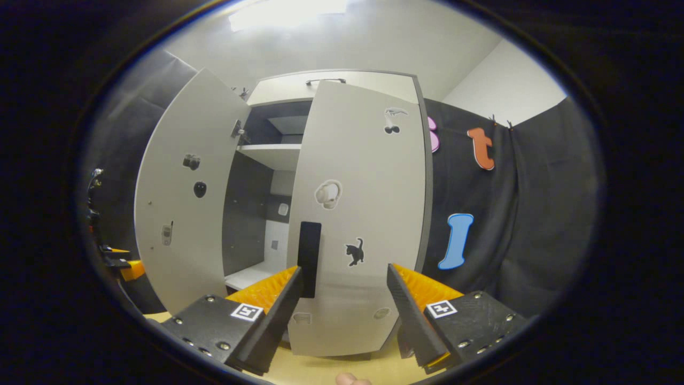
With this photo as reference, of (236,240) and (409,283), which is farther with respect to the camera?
(236,240)

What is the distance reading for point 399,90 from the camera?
375 millimetres

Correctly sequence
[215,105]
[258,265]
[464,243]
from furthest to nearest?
[464,243]
[258,265]
[215,105]

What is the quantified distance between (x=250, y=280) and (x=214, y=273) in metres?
0.15

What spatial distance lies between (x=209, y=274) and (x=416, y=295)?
0.45 metres

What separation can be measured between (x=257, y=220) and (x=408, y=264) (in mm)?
550

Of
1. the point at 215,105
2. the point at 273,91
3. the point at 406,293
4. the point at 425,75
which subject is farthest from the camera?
the point at 425,75

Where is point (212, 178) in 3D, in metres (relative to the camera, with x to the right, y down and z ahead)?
(-0.303, -0.046, 0.318)

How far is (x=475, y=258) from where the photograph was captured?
0.66 meters

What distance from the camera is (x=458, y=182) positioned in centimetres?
68.8

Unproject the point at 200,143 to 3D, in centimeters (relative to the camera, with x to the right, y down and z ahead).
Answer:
(-29.6, -12.4, 25.0)

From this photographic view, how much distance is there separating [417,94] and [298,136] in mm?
501

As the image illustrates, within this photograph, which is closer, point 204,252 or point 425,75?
point 204,252

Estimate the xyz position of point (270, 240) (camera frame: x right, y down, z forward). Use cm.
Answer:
(-31.3, 22.1, 68.2)

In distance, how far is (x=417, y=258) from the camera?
31.3cm

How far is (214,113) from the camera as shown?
0.855 feet

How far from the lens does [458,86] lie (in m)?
1.15

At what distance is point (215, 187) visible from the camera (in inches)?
12.96

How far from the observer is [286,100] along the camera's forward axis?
0.39 meters

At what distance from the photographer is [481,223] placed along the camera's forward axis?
0.67m

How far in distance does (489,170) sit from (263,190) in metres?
1.09

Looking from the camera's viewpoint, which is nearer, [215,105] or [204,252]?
[215,105]

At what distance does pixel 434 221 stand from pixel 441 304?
0.74 metres
